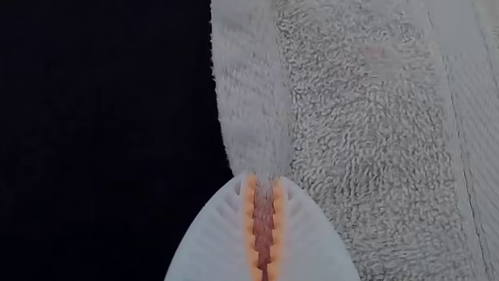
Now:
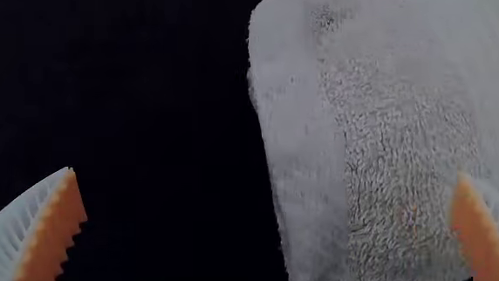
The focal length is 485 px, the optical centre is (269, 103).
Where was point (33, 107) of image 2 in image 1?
out of view
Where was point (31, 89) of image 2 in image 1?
out of view
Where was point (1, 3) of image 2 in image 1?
out of view
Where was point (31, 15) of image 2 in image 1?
out of view
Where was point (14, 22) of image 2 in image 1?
out of view
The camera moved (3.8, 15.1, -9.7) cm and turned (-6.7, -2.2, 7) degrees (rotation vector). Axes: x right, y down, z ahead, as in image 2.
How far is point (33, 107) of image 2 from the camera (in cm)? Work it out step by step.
Same point in image 1: out of view, so can't triangulate
Estimated depth ≈ 17.0 cm
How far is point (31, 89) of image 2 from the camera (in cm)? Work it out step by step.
Same point in image 1: out of view, so can't triangulate
Estimated depth ≈ 17.2 cm
